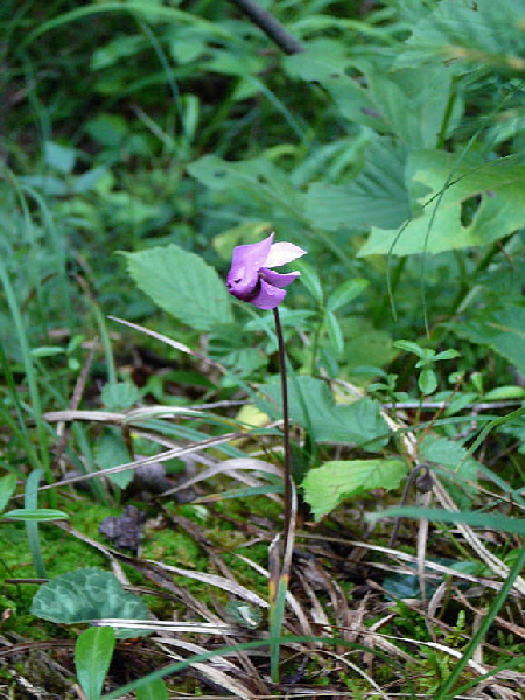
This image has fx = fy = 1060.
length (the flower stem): 10 cm
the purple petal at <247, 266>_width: 1 cm
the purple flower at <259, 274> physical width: 3 cm
